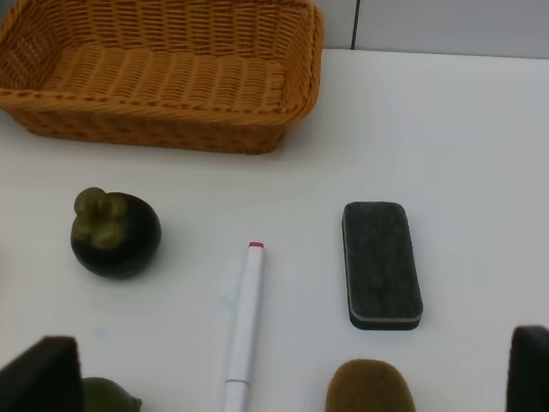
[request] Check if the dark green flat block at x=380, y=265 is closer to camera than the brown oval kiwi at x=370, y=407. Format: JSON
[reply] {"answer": false}
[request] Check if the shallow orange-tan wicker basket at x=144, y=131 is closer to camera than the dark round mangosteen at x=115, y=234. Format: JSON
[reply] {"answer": false}
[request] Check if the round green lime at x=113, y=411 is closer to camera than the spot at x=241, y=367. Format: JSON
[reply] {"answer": true}
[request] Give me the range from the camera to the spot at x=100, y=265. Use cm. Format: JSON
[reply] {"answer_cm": 42.5}
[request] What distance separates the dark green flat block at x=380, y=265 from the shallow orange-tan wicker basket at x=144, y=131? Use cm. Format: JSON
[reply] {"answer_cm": 23.0}
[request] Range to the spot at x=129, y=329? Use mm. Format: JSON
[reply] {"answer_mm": 428}
